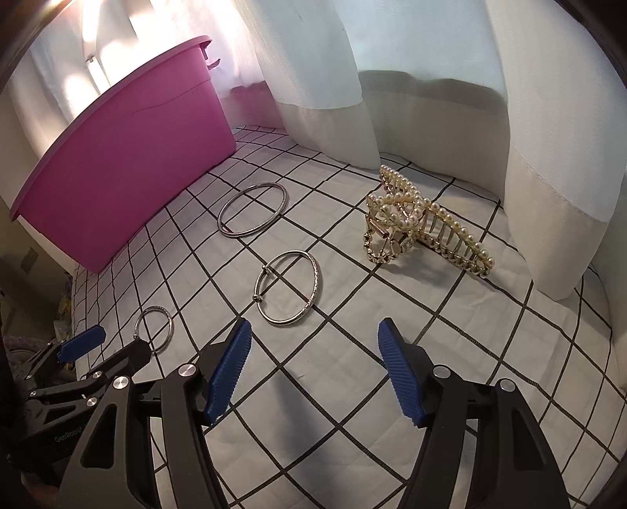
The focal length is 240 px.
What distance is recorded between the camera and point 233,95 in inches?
13.17

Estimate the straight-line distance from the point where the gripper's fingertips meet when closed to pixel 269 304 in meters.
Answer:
0.041

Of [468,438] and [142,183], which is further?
[142,183]

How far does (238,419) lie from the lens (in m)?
0.114

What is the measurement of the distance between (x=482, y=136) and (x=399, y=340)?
6.44 inches

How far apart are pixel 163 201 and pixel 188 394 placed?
1.009 ft

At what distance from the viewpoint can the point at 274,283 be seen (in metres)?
0.162

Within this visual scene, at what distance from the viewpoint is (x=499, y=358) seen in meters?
0.095

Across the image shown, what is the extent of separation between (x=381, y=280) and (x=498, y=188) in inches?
5.19

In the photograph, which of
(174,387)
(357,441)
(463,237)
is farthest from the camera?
(463,237)

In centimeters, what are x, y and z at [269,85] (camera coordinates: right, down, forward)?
(-5.2, -20.5, 21.1)

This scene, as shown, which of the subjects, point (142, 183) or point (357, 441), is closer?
point (357, 441)

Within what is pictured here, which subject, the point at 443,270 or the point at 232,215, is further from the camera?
the point at 232,215

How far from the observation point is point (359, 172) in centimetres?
21.0

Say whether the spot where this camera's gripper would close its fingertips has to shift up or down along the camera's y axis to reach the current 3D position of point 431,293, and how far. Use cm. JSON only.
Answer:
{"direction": "up", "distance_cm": 2.1}

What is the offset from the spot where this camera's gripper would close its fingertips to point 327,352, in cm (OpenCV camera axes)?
(0.5, 1.0, -0.3)

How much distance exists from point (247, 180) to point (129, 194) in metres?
0.167

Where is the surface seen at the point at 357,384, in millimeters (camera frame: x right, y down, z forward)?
(21, 60, 112)

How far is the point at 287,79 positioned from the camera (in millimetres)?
166

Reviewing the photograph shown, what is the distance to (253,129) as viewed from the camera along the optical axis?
0.365 m

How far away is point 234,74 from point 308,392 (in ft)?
1.455

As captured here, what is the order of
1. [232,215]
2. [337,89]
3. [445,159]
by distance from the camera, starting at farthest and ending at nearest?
1. [232,215]
2. [445,159]
3. [337,89]

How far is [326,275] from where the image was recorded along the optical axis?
155mm

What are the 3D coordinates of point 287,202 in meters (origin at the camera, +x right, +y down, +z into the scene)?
(-0.025, -0.059, 0.210)

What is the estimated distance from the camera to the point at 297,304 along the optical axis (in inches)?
5.85

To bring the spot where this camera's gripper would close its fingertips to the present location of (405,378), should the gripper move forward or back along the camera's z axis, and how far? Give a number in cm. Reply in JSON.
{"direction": "back", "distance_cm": 5.2}

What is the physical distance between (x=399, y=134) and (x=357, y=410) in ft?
0.722
